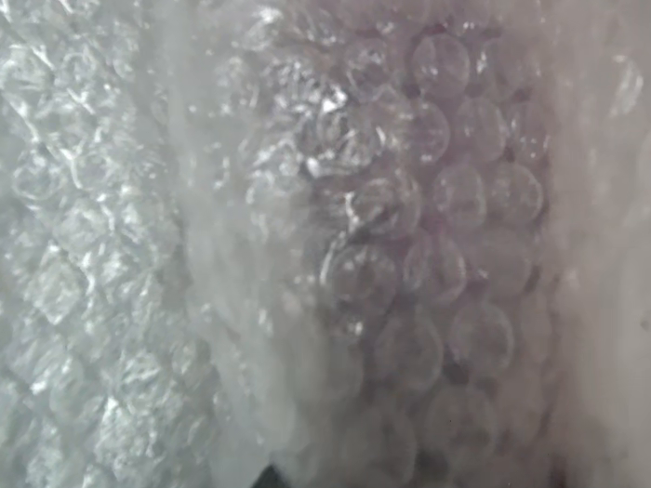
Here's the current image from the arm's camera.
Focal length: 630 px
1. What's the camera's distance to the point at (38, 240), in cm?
That's 13.1 centimeters.
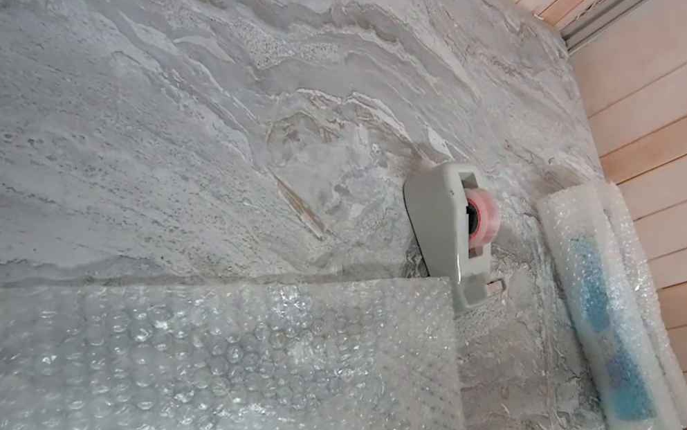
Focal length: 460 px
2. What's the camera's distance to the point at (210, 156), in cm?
That's 31.2 centimeters.
